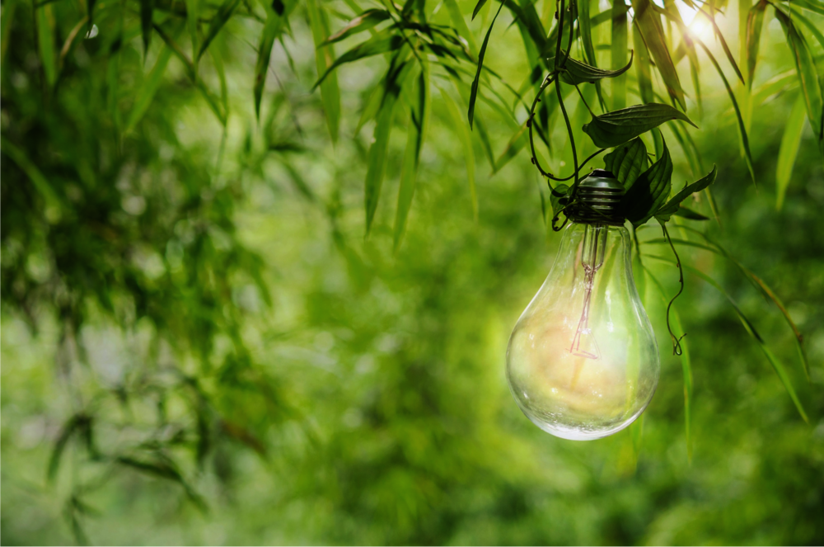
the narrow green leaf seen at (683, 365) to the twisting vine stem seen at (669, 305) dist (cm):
6
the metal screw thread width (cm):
2
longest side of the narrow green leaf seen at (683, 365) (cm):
10
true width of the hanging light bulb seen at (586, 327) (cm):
5
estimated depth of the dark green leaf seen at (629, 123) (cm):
22
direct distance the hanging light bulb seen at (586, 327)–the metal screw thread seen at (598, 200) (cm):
5
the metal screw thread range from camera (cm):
24
